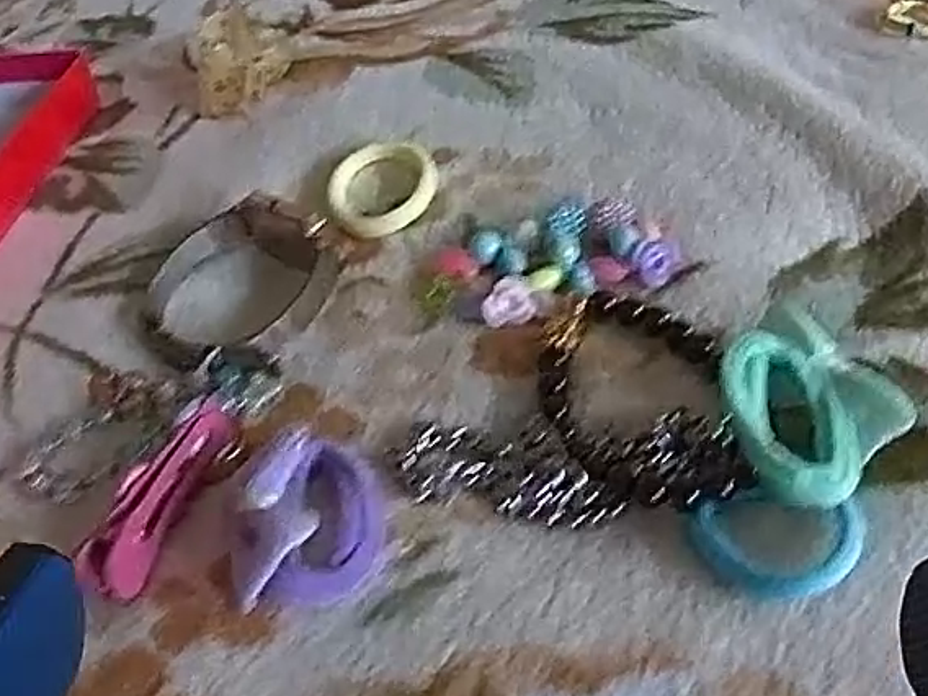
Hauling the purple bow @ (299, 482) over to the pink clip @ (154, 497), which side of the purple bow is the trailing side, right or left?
Right
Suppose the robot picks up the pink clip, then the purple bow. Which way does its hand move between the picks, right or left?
Right
